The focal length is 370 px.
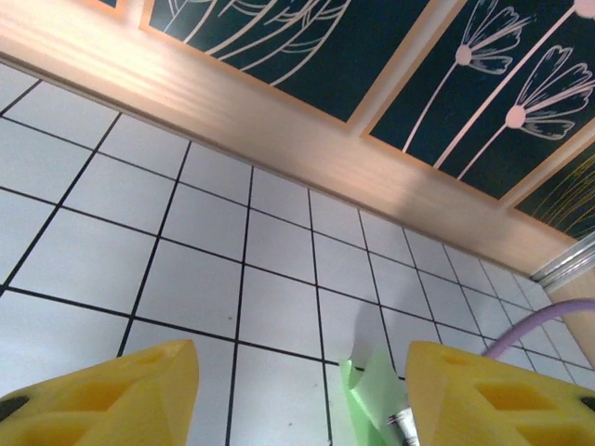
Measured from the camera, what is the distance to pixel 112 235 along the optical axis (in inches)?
14.62

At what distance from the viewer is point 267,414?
0.325 metres

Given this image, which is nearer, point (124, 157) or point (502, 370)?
point (502, 370)

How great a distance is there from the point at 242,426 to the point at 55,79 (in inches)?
19.56

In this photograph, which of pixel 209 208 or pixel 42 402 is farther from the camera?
pixel 209 208

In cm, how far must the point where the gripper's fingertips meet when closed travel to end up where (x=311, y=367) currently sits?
30.9

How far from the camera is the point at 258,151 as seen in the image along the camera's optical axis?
59.7 centimetres

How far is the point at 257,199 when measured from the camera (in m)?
0.526

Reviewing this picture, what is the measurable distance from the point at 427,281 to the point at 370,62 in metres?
0.349

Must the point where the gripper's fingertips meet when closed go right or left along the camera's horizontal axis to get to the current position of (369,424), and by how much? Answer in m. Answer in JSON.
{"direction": "right", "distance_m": 0.073}

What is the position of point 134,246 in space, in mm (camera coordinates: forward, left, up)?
(375, 165, -22)

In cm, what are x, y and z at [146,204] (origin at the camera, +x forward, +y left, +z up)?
(42.0, 17.1, 2.3)

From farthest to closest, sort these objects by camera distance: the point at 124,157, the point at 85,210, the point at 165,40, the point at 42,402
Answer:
the point at 165,40, the point at 124,157, the point at 85,210, the point at 42,402

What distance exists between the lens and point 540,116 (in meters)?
0.585

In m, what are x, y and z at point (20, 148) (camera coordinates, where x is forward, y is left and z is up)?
(0.388, 0.293, 0.082)

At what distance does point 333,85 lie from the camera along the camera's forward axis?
535 millimetres

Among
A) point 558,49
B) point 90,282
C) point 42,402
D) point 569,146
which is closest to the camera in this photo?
point 42,402

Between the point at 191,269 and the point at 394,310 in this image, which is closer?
the point at 191,269

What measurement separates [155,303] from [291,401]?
15.8cm

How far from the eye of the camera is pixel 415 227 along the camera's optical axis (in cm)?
71.7

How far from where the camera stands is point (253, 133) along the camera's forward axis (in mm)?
576

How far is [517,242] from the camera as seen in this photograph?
0.776 m

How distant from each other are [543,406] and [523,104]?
63.3 cm

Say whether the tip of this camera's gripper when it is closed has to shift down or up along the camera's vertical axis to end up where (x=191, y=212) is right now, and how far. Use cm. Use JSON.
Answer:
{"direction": "up", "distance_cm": 5.0}

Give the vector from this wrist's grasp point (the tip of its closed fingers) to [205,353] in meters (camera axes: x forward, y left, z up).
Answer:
(0.243, 0.084, -0.084)

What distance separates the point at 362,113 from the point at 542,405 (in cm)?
54.6

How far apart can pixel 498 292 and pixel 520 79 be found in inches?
15.00
